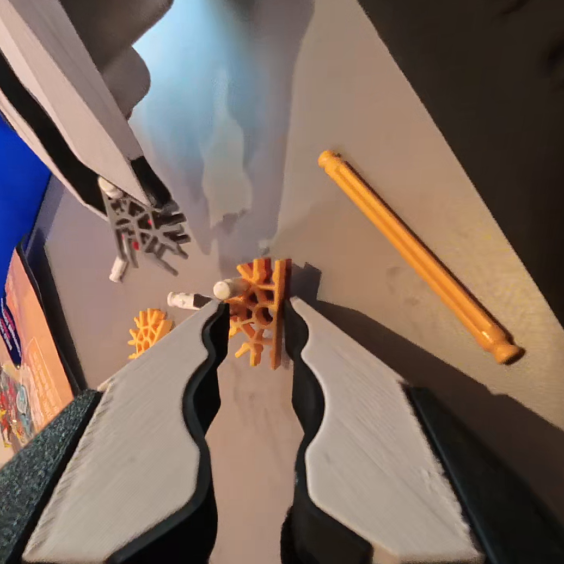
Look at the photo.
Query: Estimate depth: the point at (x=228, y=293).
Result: about 140 mm
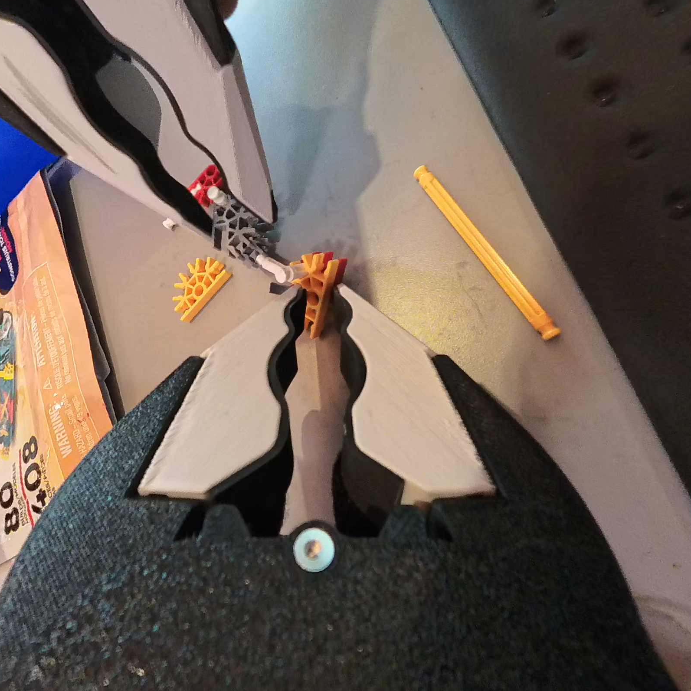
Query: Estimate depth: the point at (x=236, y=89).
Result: about 107 mm
